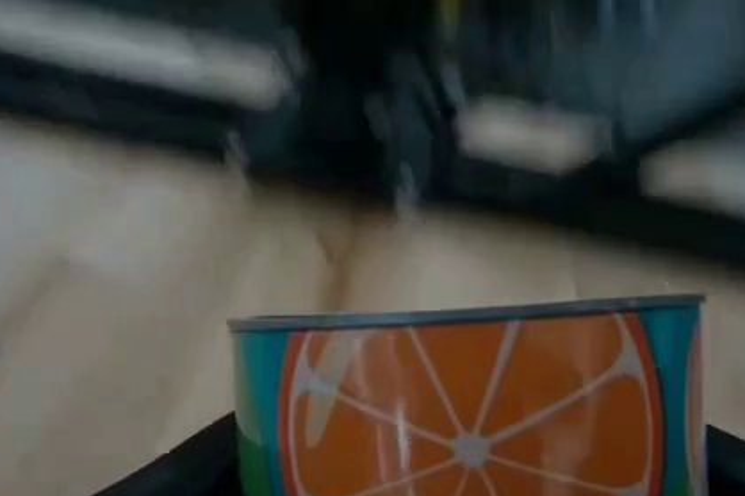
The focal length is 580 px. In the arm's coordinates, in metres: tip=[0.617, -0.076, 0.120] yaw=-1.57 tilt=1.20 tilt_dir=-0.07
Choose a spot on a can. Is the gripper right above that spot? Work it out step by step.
Can: pixel (469, 468)
Going straight down, the gripper lands: below the image
Gap right in the image ≈ -0.012 m
Gap up in the image ≈ -0.036 m, after correcting for the viewing angle (in raw pixels, the point is above the landing spot)
Image right, in the arm's axes = (cos(yaw), sin(yaw)) = (cos(-1.57), sin(-1.57)) = (0.001, -1.000)
Image up, in the arm's axes = (-sin(yaw), cos(yaw)) = (1.000, 0.001)
Move = gap right * image right + gap up * image up = -0.012 * (0.001, -1.000) + (-0.036) * (1.000, 0.001) = (-0.036, 0.012) m
Goal = tip + move = (0.617, -0.076) + (-0.036, 0.012) = (0.581, -0.064) m
Distance to move = sqrt((-0.036)^2 + 0.012^2) = 0.038 m
Lined up (within 0.02 m)? 0.038 >= 0.02, so no
